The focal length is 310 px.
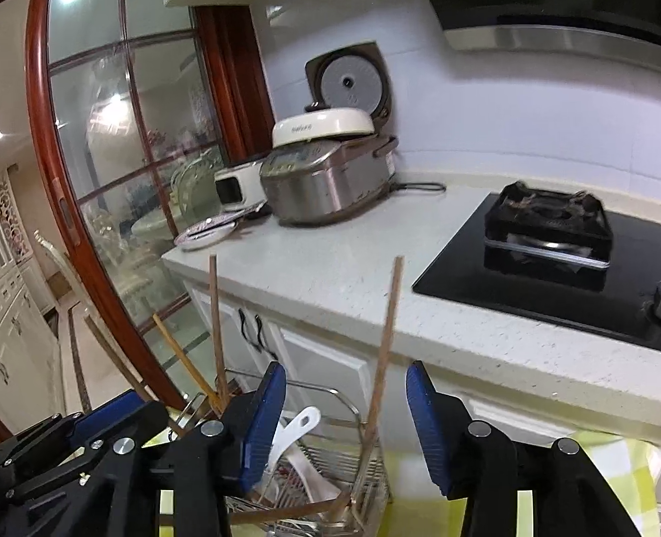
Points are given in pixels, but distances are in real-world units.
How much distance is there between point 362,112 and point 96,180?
2.709 ft

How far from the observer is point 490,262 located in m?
0.396

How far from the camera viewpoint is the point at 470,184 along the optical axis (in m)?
0.741

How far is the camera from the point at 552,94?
1.612 feet

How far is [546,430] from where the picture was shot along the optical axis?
274 millimetres

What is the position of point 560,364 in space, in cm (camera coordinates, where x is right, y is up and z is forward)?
(21.9, -8.7, 22.2)

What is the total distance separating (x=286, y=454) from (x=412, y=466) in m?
0.154

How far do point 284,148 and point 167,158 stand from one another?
565 mm

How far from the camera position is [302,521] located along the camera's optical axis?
134 mm

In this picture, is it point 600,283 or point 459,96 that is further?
point 459,96

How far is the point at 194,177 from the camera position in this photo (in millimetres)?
1037

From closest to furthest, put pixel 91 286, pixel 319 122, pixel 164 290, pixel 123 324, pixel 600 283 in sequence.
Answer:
pixel 600 283, pixel 319 122, pixel 91 286, pixel 123 324, pixel 164 290

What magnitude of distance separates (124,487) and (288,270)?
0.485 metres

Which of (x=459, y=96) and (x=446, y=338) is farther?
(x=459, y=96)

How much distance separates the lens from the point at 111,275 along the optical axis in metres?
0.836

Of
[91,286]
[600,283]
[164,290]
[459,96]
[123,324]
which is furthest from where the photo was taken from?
[164,290]

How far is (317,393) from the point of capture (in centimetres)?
63.4

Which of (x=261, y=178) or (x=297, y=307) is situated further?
(x=261, y=178)

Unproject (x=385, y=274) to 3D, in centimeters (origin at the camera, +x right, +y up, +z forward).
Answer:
(7.9, -0.8, 44.2)

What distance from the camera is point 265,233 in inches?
29.33

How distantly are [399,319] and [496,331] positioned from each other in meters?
0.113

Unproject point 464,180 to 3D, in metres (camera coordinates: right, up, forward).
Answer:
(0.353, 0.242, 0.746)

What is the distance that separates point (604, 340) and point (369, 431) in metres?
0.270
